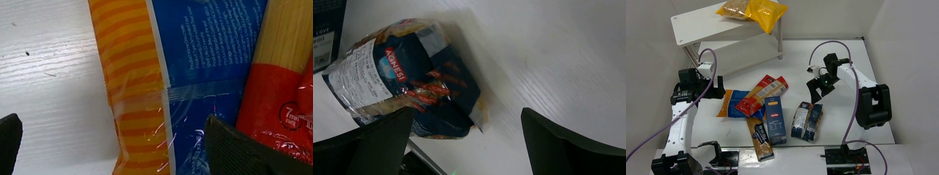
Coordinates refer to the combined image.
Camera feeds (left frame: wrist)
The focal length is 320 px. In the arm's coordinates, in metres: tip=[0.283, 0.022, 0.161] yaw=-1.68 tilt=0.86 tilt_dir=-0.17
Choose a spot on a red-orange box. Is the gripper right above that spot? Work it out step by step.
Red-orange box: at (307, 32)
Where the gripper would land: (107, 99)
Error right in the picture ≈ 0.151 m
Error up in the picture ≈ 0.054 m
Picture right, in the arm's axes = (cos(yaw), sin(yaw)) = (cos(-1.68), sin(-1.68)) = (-0.109, -0.994)
Picture up, in the arm's axes = (-sin(yaw), cos(yaw)) = (0.994, -0.109)
Move = error right × picture right + error up × picture up = 0.151 × (-0.109, -0.994) + 0.054 × (0.994, -0.109) = (0.037, -0.156) m
Target = tip + move = (0.283, 0.022) + (0.037, -0.156) = (0.320, -0.134) m
Distance to move = √(0.037² + (-0.156)²) = 0.160 m
Lined up (within 0.02 m)? 0.160 ≥ 0.02, so no
